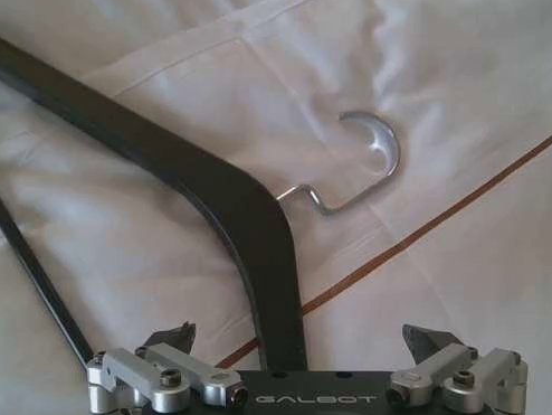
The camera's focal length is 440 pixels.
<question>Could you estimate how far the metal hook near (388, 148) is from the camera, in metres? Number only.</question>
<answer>0.291</answer>
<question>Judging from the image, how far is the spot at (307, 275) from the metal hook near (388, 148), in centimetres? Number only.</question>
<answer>10.3</answer>
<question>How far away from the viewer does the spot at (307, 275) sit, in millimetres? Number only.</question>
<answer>257</answer>
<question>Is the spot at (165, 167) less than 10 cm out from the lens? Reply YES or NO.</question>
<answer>NO</answer>
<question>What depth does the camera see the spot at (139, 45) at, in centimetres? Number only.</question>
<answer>29.3</answer>
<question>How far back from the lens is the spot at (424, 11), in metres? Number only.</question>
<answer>0.321</answer>
